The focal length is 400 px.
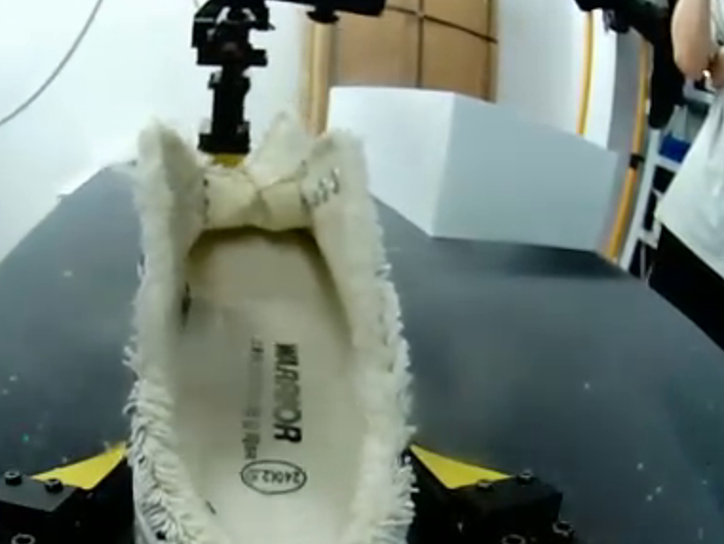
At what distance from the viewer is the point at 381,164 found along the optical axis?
49.3 cm

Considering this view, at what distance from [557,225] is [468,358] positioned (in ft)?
1.085

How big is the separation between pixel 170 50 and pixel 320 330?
1.472 meters

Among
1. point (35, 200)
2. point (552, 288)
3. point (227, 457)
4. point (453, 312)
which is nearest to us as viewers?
point (227, 457)

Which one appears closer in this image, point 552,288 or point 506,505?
point 506,505

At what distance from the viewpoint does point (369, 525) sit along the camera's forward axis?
7.7 cm

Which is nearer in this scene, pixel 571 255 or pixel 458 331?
pixel 458 331

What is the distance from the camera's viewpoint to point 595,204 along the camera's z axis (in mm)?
471

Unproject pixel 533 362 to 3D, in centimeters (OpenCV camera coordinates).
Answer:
(10.2, 4.9, 21.6)

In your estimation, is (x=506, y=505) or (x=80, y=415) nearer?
(x=506, y=505)

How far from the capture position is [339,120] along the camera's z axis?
62.1cm

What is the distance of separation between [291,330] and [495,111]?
0.323m

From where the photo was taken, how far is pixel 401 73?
139.0cm

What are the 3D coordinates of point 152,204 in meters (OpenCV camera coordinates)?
(-0.059, -0.021, 0.103)

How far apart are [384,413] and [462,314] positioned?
0.546 feet

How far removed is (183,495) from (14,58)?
173.2cm

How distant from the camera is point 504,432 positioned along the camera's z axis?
0.523 ft

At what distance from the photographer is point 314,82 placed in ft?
4.288

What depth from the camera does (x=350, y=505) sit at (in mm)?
92

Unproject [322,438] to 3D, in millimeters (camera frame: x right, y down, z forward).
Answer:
(-11, 49, 112)

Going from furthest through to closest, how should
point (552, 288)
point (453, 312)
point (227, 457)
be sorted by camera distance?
point (552, 288), point (453, 312), point (227, 457)

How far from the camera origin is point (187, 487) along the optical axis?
0.233 ft

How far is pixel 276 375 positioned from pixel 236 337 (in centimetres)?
2.3
